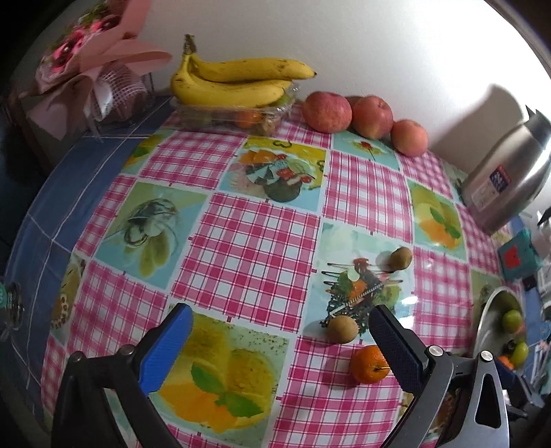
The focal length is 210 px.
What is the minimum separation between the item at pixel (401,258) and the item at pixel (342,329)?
~8.3 centimeters.
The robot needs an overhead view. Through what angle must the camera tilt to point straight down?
~31 deg.
